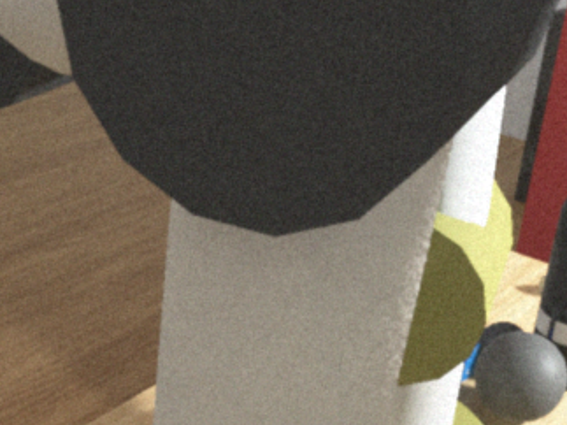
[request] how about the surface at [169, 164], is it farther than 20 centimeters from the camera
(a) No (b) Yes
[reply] b
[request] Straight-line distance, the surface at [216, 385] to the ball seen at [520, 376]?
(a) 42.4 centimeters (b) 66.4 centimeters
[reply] a
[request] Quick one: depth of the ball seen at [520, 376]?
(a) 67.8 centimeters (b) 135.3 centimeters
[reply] a
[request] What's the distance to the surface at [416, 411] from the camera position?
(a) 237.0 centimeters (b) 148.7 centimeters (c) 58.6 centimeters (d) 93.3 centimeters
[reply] c
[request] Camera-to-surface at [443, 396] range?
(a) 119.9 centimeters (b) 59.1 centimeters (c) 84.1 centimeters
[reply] b
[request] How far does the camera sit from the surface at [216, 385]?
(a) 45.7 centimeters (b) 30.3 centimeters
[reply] b
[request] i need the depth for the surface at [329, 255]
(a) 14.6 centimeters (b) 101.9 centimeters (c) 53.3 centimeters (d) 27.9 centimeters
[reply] d
